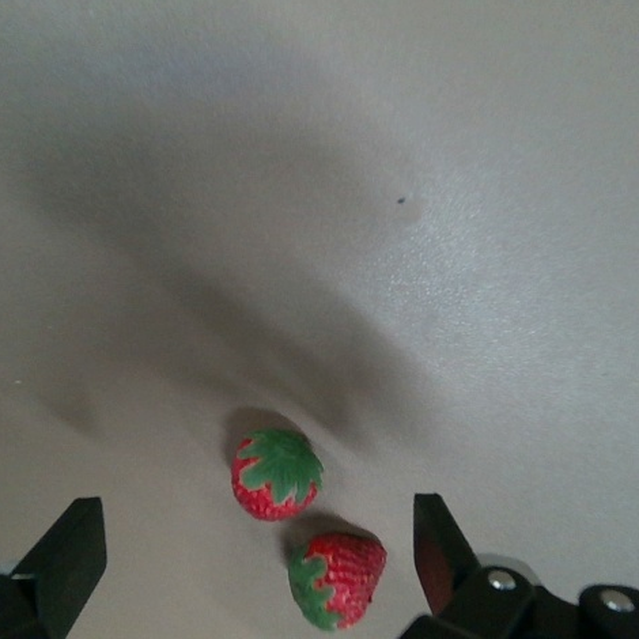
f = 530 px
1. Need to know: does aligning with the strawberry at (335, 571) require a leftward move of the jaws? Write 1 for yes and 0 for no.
0
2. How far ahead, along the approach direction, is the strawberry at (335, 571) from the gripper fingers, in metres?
0.014 m in the pointing direction.
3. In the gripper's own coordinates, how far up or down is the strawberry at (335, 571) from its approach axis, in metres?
The gripper should go 0.031 m down.
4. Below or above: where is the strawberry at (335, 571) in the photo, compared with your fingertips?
The strawberry at (335, 571) appears below the fingertips in the photo.
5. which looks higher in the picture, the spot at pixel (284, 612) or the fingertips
In the picture, the fingertips appear higher than the spot at pixel (284, 612).
